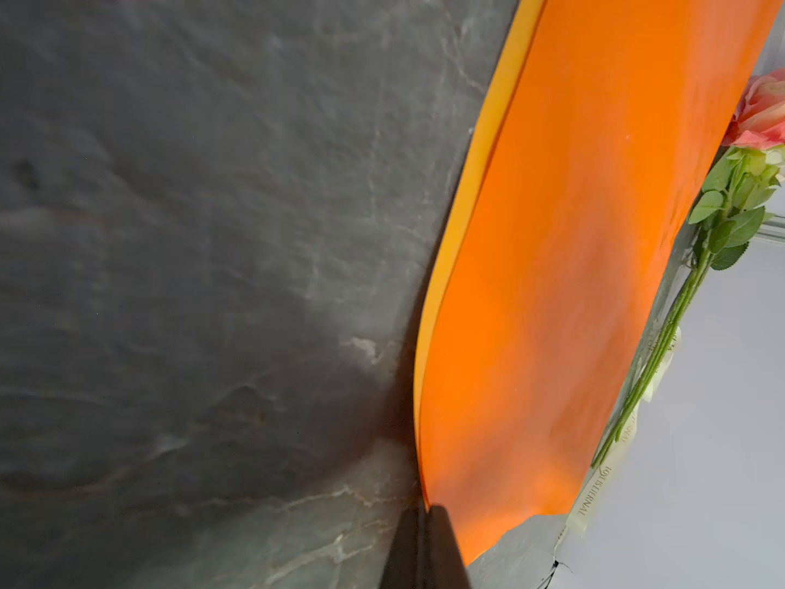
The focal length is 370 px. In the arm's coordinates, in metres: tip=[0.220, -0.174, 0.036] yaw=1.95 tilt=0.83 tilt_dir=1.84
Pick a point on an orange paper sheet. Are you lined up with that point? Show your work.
Orange paper sheet: at (617, 87)
Going straight down, the gripper lands at: (353, 477)
Gap right in the image ≈ 0.113 m
Gap up in the image ≈ 0.092 m
Image right, in the arm's axes = (cos(yaw), sin(yaw)) = (cos(1.95), sin(1.95)) = (-0.370, 0.929)
Image up, in the arm's axes = (-sin(yaw), cos(yaw)) = (-0.929, -0.370)
Move = gap right × image right + gap up × image up = 0.113 × (-0.370, 0.929) + 0.092 × (-0.929, -0.370) = (-0.127, 0.071) m
Goal = tip + move = (0.220, -0.174) + (-0.127, 0.071) = (0.093, -0.103) m
Distance to move = √((-0.127)² + 0.071²) = 0.145 m
Lined up (within 0.02 m)? 0.145 ≥ 0.02, so no
